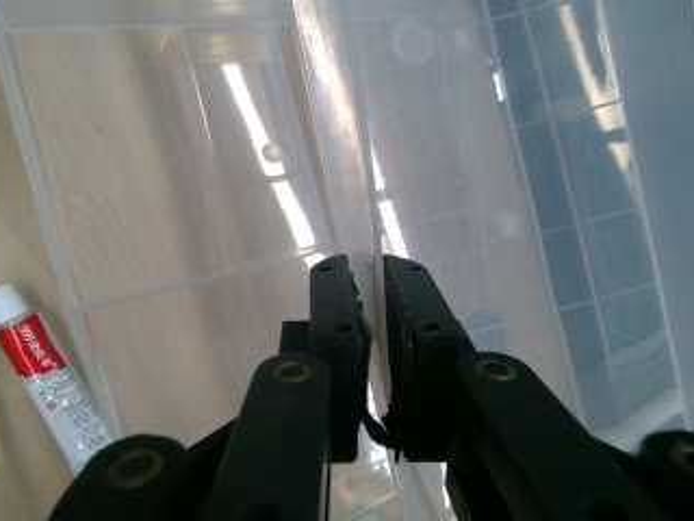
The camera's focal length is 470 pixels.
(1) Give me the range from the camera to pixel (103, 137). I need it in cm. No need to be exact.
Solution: 25 cm
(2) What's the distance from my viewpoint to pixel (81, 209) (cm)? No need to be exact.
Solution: 24 cm
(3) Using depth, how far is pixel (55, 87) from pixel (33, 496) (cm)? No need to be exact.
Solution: 21 cm
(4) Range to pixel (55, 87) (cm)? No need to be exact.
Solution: 24 cm
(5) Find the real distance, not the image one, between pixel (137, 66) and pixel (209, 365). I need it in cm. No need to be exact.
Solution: 18 cm
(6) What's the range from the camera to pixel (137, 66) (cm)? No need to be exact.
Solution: 26 cm
